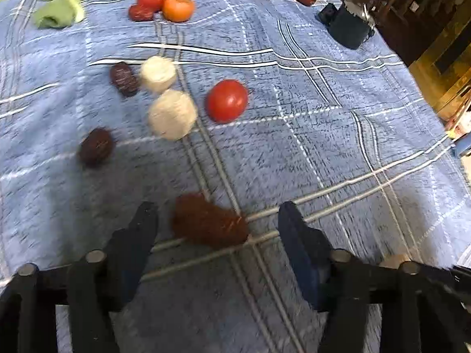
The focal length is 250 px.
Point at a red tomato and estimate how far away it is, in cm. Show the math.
Position in the image: (226, 101)
Edge pixels: (209, 118), (243, 84)
Apparent size = √((243 − 209)² + (118 − 84)²) = 48 px
Actual size ≈ 3.5 cm
Distance = focal length × actual size ÷ apparent size = 250 × 3.5 ÷ 48 = 18.2 cm
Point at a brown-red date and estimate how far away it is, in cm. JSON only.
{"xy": [209, 221], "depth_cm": 13.6}
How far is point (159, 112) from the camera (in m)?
0.15
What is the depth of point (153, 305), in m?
0.11
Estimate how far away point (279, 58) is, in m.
0.25
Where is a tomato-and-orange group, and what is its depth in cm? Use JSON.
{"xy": [168, 4], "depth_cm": 22.9}
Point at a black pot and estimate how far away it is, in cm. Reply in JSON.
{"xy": [348, 23], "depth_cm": 29.0}
